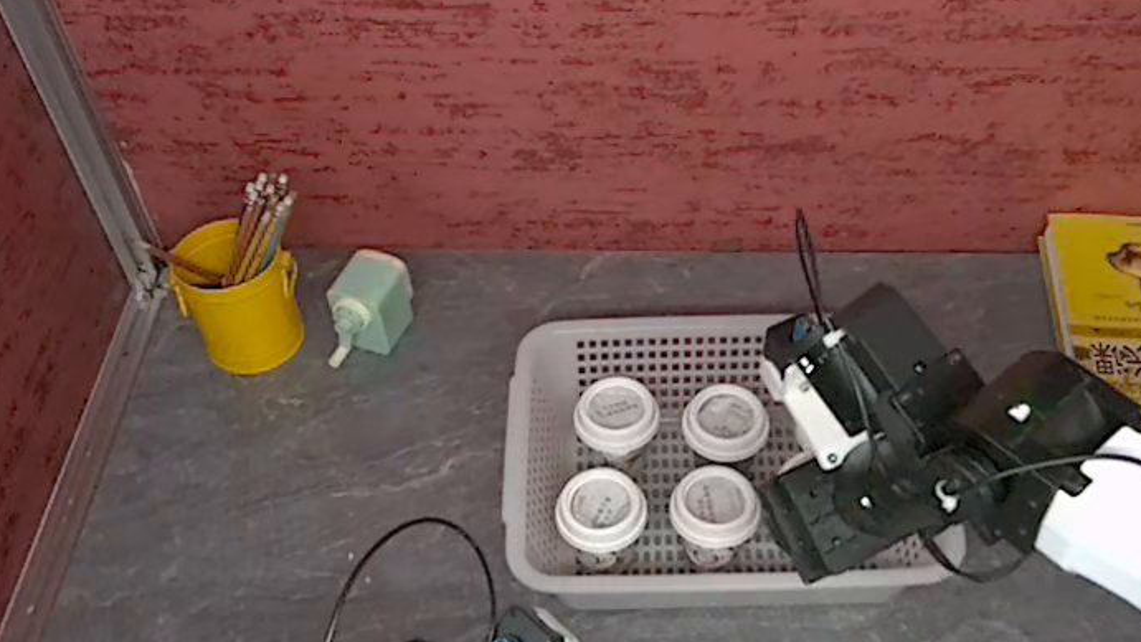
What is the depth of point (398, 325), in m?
1.139
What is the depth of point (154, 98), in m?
1.120
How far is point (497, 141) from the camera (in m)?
1.156
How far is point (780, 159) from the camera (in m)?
1.175
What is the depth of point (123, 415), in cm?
114.8
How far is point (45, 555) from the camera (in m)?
1.063
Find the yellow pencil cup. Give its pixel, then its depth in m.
(250, 322), 1.101 m
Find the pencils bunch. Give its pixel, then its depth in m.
(265, 210), 1.042 m
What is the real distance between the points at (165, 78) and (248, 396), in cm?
30.4
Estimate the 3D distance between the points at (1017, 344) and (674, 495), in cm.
42.1
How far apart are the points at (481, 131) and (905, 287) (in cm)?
45.2
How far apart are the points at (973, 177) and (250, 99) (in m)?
0.705
